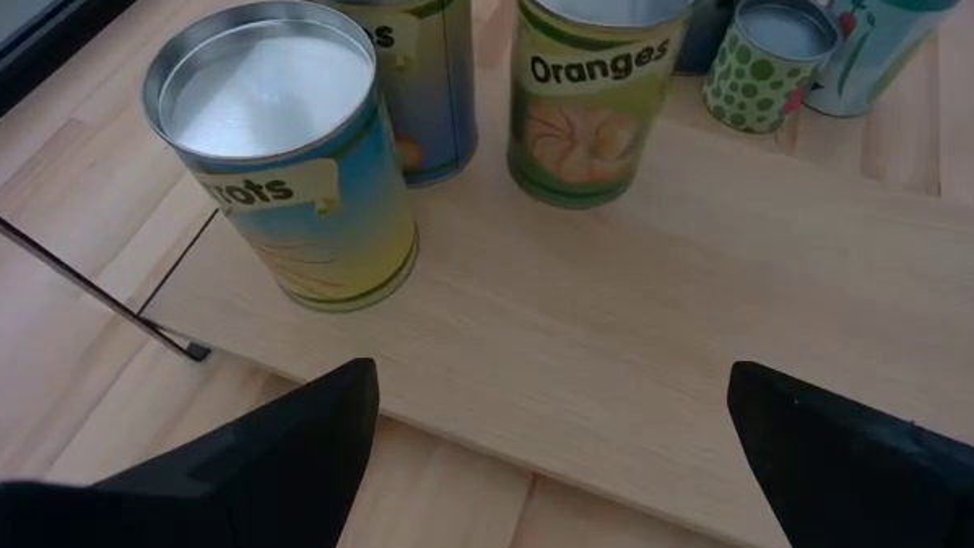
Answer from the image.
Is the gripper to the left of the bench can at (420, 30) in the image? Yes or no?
No
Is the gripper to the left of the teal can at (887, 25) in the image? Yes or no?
Yes
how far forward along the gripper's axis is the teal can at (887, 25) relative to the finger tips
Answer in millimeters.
Roughly 247 mm
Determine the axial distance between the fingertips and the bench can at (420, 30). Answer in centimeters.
Roughly 12 cm
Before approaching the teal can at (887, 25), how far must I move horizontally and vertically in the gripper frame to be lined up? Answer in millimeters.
207 mm right, 102 mm up
